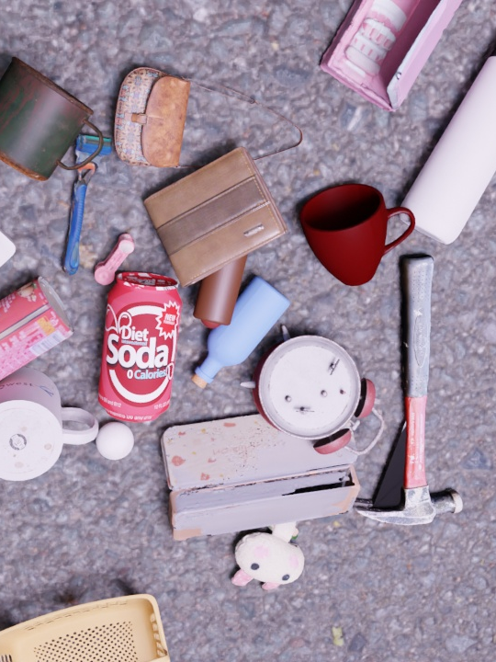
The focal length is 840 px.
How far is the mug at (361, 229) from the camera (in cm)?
87.6
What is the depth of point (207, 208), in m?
0.820
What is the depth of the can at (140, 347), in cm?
86.1
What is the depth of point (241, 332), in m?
0.870
